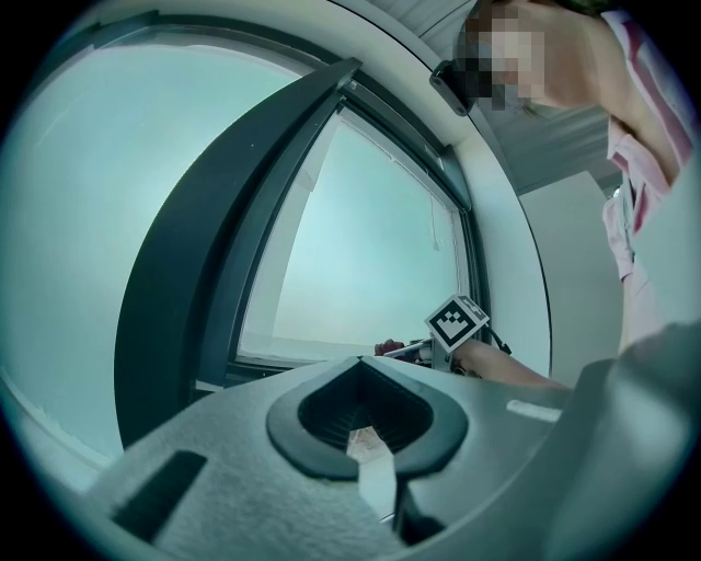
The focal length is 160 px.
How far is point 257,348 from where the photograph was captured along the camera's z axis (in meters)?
0.234

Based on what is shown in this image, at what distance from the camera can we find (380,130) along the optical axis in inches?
18.45

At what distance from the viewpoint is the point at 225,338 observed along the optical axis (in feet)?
0.489

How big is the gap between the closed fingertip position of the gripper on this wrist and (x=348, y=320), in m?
0.233

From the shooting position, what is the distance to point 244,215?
183 millimetres

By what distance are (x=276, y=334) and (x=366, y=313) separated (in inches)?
7.62

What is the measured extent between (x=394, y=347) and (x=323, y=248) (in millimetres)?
252

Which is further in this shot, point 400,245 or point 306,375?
point 400,245

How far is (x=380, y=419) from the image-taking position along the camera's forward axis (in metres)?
0.082

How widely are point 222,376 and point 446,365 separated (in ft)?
0.974

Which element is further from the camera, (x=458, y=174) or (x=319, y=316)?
(x=458, y=174)

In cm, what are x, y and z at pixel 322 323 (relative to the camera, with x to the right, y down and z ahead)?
(-6.1, 8.7, 30.7)

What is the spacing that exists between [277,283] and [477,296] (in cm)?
75.7

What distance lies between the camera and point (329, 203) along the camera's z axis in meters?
0.366

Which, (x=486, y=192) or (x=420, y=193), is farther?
(x=486, y=192)

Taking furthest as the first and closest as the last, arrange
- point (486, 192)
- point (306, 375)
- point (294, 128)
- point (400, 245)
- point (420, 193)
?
point (486, 192) → point (420, 193) → point (400, 245) → point (294, 128) → point (306, 375)

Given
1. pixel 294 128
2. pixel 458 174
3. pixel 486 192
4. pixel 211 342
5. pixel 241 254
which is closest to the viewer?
pixel 211 342

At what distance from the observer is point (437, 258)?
0.613m

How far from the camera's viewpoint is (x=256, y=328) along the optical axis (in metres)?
0.240

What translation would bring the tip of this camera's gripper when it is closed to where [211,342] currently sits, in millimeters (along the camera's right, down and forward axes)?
(-162, 16, 30)

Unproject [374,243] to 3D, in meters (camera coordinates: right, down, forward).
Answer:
(0.050, -0.089, 0.422)

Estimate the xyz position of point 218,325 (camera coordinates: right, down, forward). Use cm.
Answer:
(-14.9, 5.2, 14.7)

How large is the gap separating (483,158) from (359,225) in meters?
1.131

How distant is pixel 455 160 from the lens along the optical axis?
36.54 inches

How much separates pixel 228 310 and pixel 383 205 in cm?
47.2

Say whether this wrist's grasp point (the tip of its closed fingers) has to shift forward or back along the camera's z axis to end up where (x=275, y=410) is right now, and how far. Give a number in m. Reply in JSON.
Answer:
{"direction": "back", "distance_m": 0.059}

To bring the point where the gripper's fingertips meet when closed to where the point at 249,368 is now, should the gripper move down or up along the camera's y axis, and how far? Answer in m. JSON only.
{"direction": "down", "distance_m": 0.062}
